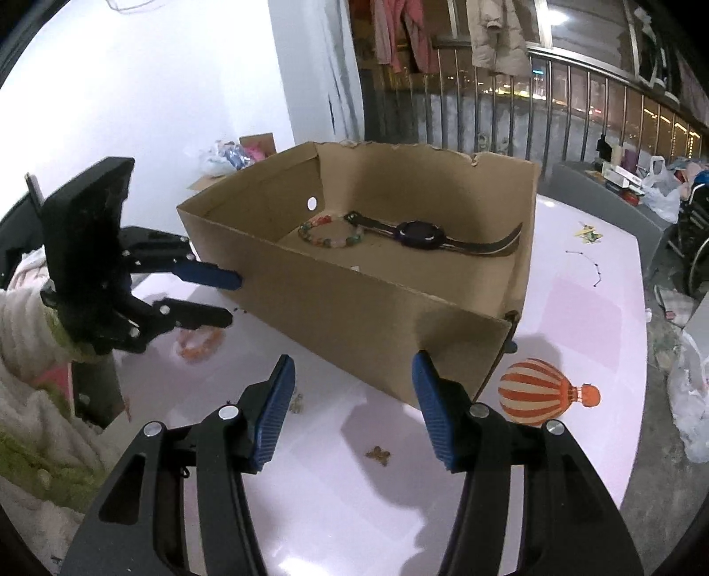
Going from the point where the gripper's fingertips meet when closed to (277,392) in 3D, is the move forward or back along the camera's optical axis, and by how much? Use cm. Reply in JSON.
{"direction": "back", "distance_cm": 3.4}

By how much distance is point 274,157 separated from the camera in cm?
30.9

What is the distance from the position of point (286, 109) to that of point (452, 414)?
1390 mm

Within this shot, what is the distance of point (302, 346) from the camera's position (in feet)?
0.75

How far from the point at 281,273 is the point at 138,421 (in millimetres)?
213

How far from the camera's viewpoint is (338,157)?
1.118 feet

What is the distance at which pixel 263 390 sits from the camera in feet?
0.31

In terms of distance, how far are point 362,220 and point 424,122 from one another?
2228 mm

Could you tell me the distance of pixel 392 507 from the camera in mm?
128

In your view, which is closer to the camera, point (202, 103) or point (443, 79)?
point (202, 103)

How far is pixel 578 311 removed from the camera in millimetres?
202

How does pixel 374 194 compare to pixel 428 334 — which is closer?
pixel 428 334

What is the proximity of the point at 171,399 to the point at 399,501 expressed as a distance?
0.21 meters

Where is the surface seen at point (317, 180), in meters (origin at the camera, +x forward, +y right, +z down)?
(0.381, -0.051, -0.170)

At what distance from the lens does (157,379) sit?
0.21m

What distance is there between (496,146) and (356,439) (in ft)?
7.49

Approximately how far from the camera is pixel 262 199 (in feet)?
1.05

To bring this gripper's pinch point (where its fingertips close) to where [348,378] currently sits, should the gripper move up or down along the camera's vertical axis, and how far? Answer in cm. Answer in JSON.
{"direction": "down", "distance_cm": 2.8}

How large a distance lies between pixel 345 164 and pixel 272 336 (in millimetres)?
246

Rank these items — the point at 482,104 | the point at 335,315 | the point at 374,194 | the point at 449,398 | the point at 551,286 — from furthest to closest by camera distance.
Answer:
1. the point at 482,104
2. the point at 374,194
3. the point at 551,286
4. the point at 335,315
5. the point at 449,398

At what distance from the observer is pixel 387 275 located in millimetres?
279

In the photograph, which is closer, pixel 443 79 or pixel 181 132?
pixel 181 132

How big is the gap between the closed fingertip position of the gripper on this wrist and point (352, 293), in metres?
0.04

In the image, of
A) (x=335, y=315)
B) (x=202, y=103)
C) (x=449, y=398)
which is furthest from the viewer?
(x=202, y=103)

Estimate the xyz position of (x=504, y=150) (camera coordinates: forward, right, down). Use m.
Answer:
(1.671, 1.194, -1.122)

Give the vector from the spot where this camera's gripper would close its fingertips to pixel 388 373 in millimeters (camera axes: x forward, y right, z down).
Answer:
(31, 22, 12)

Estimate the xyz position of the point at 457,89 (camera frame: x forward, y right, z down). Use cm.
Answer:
(158.1, 83.3, -161.1)
